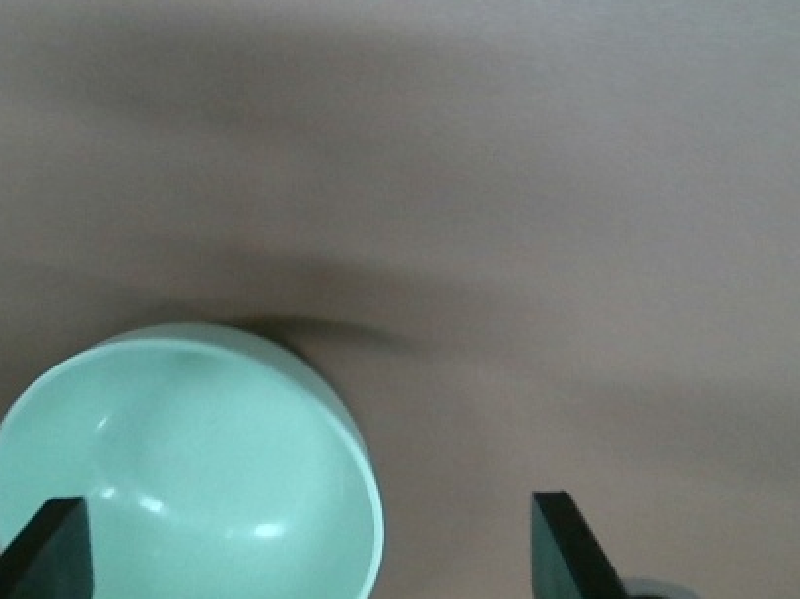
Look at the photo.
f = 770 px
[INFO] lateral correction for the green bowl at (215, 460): Left.
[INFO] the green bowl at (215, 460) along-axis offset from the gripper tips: 0.13 m.
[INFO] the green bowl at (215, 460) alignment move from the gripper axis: Left by 0.05 m, down by 0.04 m.
